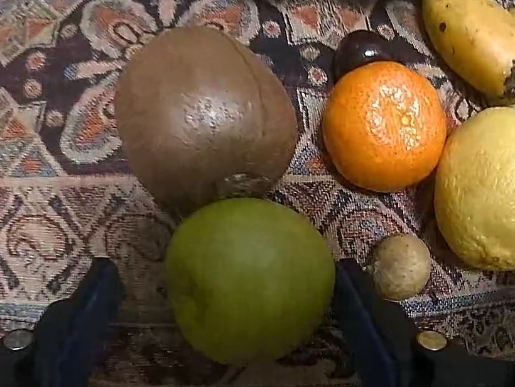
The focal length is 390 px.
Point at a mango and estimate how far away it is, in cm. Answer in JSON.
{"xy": [477, 39], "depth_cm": 13.2}
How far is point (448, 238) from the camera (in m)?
0.113
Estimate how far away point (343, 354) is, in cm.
11.7
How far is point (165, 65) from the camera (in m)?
0.108
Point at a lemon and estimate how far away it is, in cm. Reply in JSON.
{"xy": [502, 187], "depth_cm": 9.4}
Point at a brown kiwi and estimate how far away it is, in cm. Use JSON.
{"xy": [203, 114], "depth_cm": 10.3}
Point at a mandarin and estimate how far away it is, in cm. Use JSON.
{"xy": [385, 125], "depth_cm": 11.4}
